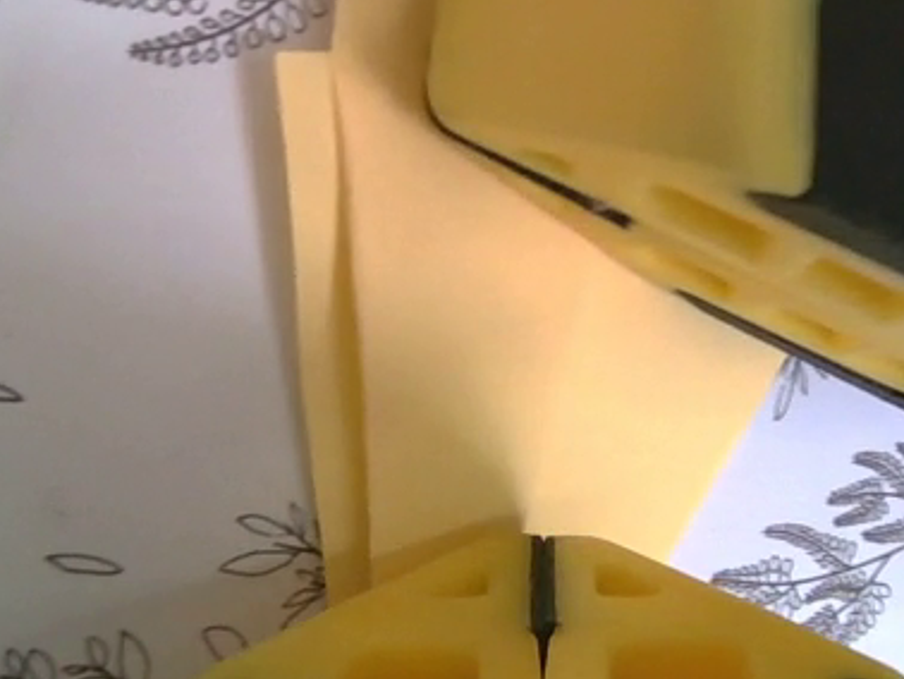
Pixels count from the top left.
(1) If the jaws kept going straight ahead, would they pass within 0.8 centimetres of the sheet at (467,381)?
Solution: Nope.
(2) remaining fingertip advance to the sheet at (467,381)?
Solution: Roughly 0.3 inches.
